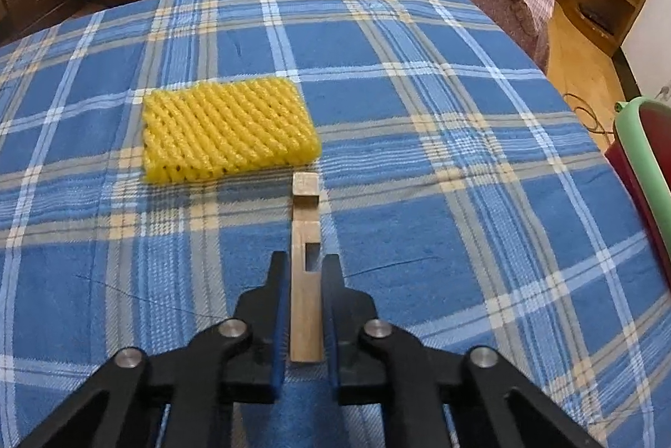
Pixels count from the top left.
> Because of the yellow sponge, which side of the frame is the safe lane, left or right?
Right
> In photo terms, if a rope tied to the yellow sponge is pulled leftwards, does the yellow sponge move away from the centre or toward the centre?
Away from the centre
